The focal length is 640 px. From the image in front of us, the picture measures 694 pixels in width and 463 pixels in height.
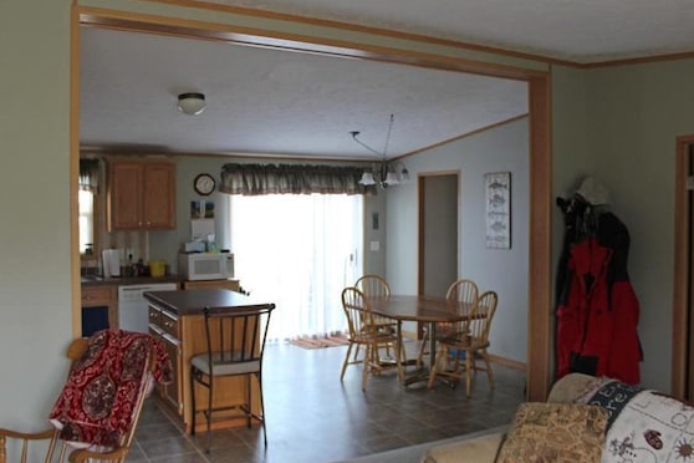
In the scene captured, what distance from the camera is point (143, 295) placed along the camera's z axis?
6248 millimetres

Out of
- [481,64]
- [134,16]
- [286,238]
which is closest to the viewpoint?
[134,16]

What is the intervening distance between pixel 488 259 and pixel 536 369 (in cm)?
267

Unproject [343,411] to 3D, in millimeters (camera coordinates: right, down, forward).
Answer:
(-25, 1420, 5024)

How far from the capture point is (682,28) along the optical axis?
11.3 feet

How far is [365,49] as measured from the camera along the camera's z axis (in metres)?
3.52

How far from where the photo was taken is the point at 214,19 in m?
3.14

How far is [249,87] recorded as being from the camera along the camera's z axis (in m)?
4.74

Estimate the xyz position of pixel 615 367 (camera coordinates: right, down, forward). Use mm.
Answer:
(1695, 862, 4053)

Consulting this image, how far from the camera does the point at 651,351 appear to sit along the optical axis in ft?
13.7

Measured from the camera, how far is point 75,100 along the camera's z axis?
291cm

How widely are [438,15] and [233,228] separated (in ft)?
16.1

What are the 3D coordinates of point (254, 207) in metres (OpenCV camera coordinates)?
(-1.14, -0.30, 7.85)

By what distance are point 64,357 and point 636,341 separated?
331 cm

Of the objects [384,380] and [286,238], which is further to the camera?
[286,238]

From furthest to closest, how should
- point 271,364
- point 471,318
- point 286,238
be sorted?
1. point 286,238
2. point 271,364
3. point 471,318

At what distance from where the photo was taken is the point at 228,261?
23.6ft

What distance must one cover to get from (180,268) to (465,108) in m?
3.70

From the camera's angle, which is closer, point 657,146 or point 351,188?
point 657,146

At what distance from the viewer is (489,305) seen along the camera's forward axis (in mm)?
5815

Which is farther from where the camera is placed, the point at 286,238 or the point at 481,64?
the point at 286,238

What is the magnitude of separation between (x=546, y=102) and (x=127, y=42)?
2.67 m

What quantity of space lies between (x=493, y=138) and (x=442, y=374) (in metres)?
2.55
